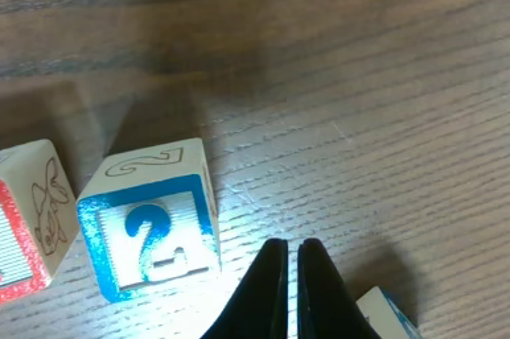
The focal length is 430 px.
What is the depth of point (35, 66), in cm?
11.8
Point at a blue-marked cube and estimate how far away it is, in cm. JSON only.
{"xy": [147, 205], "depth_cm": 10.1}
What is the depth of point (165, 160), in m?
0.114
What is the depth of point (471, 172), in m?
0.152
